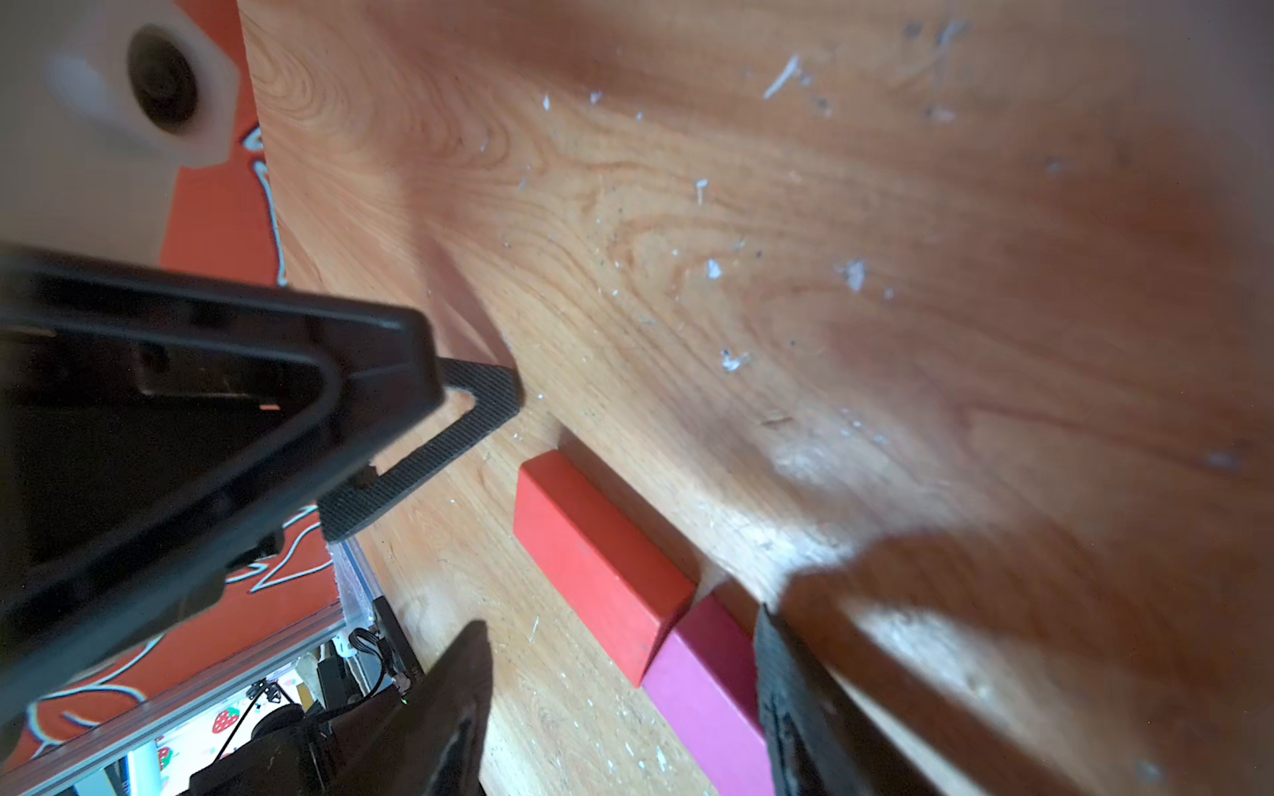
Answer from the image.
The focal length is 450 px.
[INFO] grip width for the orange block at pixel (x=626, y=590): 30 mm
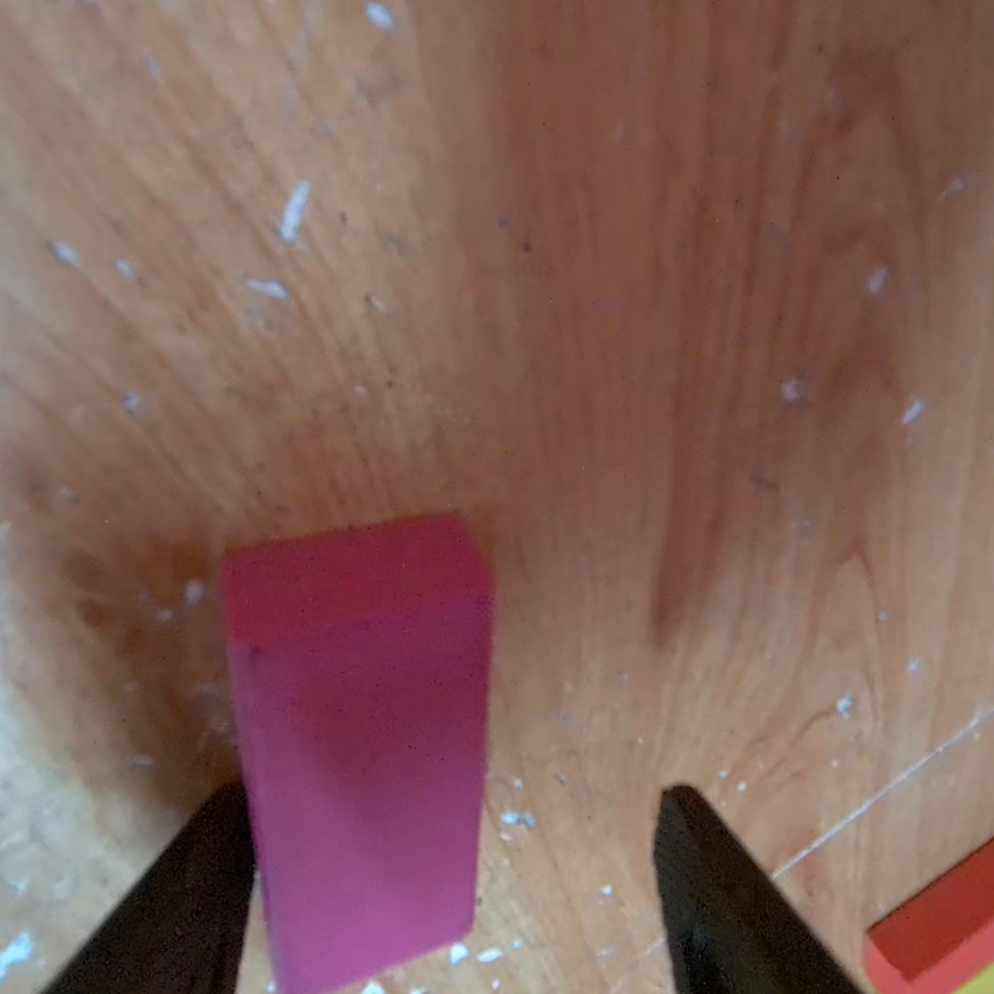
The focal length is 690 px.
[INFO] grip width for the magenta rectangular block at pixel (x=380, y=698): 29 mm
